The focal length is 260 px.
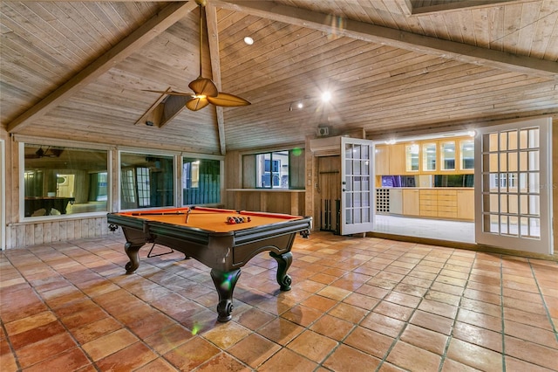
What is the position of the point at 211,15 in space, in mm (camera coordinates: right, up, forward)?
(-913, 2304, 3547)

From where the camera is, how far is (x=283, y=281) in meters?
2.88

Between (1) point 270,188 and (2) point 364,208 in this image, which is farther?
(1) point 270,188

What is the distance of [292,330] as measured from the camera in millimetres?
2111

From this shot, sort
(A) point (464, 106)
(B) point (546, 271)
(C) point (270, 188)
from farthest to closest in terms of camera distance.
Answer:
(C) point (270, 188)
(A) point (464, 106)
(B) point (546, 271)

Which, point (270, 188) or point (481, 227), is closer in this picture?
point (481, 227)

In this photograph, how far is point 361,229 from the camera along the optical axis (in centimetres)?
557

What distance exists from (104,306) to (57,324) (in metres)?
0.36

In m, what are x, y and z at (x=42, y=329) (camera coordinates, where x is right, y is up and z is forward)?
(-1.94, -1.18, 2.15)

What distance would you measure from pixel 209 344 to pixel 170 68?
426 centimetres

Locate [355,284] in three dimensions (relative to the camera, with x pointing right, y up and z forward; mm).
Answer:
(888, -1141, 3053)

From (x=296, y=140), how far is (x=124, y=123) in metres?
3.93

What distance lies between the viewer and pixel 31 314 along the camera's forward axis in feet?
7.85

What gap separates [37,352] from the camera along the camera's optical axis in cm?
186

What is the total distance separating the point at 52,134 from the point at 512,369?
7.24m

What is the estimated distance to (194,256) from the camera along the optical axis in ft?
7.95

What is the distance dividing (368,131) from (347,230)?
7.21ft

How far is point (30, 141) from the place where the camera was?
495 centimetres

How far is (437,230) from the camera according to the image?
6.22 metres

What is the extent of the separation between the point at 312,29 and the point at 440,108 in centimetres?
264

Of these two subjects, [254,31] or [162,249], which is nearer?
[254,31]

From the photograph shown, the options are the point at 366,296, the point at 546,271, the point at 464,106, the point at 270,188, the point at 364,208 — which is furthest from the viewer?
the point at 270,188

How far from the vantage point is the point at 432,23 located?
2.57 metres
